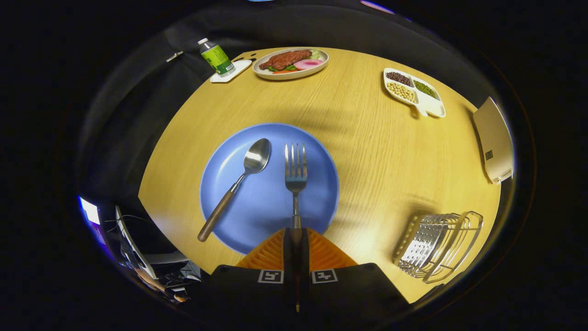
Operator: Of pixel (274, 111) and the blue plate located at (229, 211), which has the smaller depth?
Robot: blue plate located at (229, 211)
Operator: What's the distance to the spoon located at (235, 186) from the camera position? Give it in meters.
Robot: 0.207
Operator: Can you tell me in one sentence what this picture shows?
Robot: A fisheye view from a gripper shows a wooden table with a spoon and fork on a blue plate, along with a dish of food, a divided tray, a bottle and a metal grater.
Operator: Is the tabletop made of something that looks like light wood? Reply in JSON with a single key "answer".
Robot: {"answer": "yes"}
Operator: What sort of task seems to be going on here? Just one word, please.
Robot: Tableware-arranging
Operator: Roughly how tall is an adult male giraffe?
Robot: An adult male giraffe is usually about 5 to 5.5 metres tall.
